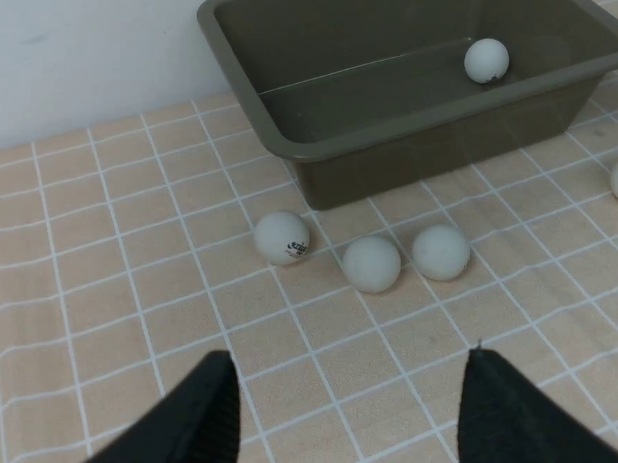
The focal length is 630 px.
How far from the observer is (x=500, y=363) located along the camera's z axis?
10.7 cm

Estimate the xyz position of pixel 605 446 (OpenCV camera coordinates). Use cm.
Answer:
(3.9, 2.8, 8.1)

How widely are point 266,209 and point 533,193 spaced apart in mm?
215

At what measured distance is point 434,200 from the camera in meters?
0.503

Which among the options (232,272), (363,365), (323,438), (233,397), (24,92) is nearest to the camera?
(233,397)

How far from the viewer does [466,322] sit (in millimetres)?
425

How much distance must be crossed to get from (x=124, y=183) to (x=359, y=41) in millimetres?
259

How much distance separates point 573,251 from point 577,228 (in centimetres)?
2.4

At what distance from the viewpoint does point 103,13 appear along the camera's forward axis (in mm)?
529

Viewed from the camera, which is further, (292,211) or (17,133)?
(17,133)

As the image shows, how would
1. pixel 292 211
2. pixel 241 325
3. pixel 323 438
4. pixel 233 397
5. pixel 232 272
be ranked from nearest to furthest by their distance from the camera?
pixel 233 397, pixel 323 438, pixel 241 325, pixel 232 272, pixel 292 211

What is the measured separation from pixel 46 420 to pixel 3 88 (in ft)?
0.965

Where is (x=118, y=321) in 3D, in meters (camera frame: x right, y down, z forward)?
(-0.131, 0.062, 0.441)

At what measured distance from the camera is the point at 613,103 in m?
0.574

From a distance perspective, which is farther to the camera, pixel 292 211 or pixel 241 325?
pixel 292 211

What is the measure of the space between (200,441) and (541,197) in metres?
0.459

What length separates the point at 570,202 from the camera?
493 mm

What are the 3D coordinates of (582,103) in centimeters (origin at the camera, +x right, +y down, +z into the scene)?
(22.3, -10.5, 50.9)

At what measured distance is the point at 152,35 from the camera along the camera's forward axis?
55.8cm

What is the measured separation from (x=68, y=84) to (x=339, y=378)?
35.5 cm

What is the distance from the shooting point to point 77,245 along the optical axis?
490 mm

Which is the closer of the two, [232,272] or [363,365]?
[363,365]

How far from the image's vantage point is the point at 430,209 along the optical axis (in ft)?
1.629
